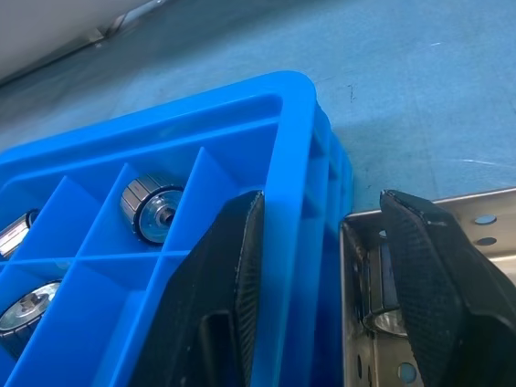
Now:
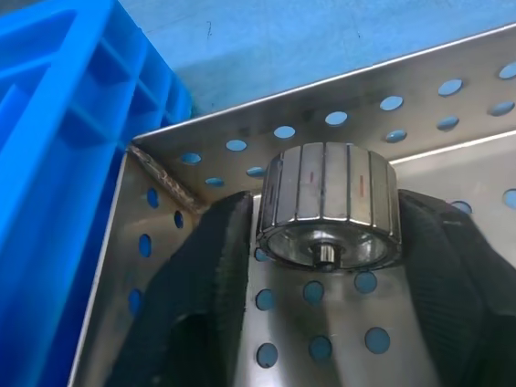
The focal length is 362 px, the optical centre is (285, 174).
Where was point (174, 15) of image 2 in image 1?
[314, 77]
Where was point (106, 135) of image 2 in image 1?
[319, 209]
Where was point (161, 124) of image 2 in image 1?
[340, 192]
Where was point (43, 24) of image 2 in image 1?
[248, 103]
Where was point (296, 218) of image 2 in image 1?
moved
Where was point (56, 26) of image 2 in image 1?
[257, 105]
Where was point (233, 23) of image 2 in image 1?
[376, 89]
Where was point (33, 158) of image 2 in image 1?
[292, 238]
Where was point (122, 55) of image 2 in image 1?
[322, 135]
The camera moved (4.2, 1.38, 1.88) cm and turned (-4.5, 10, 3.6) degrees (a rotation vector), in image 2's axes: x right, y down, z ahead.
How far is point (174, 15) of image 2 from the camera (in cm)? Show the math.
Match in image 1: (314, 77)
Lens distortion: small
Without the rotation = (314, 77) rotated by (4.5, -10, -3.6) degrees = (243, 46)
Disparity in x = 243 - 174 = 69 px
Pixels from centre = 243 - 285 = -42 px
Depth = (focal length * move right - pixels from centre * move ahead) / disparity = (362 * 4.2 - (-42) * 1.88) / 69 = (1520.4 - (-78.96)) / 69 = 1599.36 / 69 = 23.2 cm
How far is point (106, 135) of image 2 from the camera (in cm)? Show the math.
Match in image 1: (319, 209)
Lens distortion: small
Without the rotation = (319, 209) rotated by (4.5, -10, -3.6) degrees = (257, 180)
Disparity in x = 257 - 106 = 151 px
Pixels from centre = 257 - 285 = -28 px
Depth = (focal length * move right - pixels from centre * move ahead) / disparity = (362 * 4.2 - (-28) * 1.88) / 151 = (1520.4 - (-52.64)) / 151 = 1573.04 / 151 = 10.4 cm
